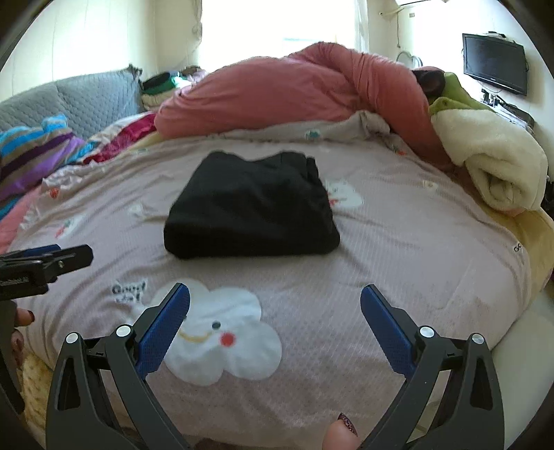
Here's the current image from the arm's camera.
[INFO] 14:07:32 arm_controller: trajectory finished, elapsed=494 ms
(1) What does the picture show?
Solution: A bed with a floral sheet, a folded black garment and a bunched-up pink cover, seen from above a two-jawed gripper.
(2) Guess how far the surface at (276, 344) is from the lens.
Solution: 0.150 m
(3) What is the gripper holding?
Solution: The gripper isn't holding anything.
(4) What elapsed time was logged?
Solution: The logged elapsed time was 494 ms.
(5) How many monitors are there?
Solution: One
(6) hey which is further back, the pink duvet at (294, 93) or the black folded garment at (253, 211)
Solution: the pink duvet
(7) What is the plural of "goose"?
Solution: Geese
